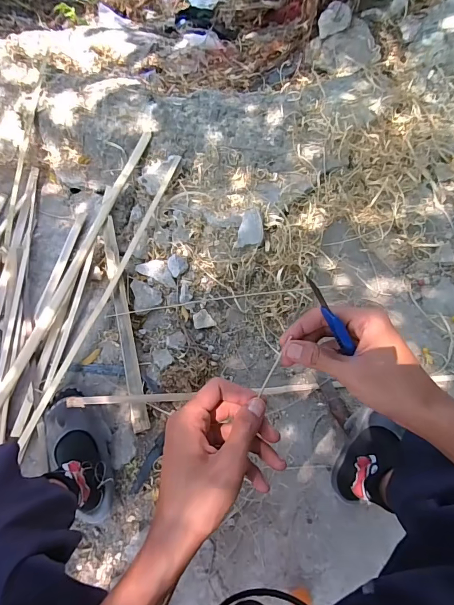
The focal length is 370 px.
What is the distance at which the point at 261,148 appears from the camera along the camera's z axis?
3.748 ft

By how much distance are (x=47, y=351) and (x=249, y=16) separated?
1730 millimetres

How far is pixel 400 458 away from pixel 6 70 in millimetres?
1658

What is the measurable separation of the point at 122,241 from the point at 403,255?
0.826 meters

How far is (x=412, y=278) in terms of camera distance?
106.9cm

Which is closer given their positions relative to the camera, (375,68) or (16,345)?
(16,345)

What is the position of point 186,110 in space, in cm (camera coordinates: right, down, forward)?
(-12.8, -60.8, 117.5)

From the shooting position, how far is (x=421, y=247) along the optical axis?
1096 mm

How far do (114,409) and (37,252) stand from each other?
537mm

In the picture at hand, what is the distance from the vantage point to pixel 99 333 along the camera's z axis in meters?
0.972

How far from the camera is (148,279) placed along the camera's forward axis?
1018mm

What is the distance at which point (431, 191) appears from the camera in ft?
3.885

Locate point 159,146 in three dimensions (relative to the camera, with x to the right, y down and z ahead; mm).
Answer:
(-209, -487, 1155)

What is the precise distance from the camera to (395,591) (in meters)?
0.437

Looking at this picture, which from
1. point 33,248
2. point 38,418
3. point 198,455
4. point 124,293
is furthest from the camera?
point 33,248

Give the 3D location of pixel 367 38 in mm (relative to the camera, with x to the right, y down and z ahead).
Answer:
(468, -877, 1233)

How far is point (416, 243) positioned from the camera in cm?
109.9

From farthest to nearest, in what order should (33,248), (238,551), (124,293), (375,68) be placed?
(375,68) → (33,248) → (124,293) → (238,551)

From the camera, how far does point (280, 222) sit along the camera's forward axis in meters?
1.039

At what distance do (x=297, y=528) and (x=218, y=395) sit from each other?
643 mm

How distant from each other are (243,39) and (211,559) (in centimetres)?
195.2

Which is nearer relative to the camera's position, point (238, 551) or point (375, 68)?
point (238, 551)
